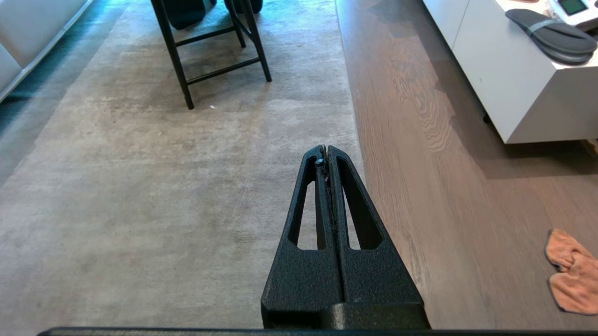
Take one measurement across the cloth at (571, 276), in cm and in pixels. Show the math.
Physical size ≈ 22.5 cm
Edges: (571, 236), (571, 312)
Apparent size = 312 − 236 = 76 px
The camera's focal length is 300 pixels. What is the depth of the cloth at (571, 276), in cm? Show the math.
Depth = focal length × physical size ÷ apparent size = 300 × 22.5 ÷ 76 = 88.8 cm
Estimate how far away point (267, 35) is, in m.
1.762
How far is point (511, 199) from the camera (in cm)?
101.3
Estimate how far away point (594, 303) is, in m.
0.801
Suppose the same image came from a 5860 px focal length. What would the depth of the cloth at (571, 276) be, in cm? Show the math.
Depth = focal length × physical size ÷ apparent size = 5860 × 22.5 ÷ 76 = 1734.9 cm
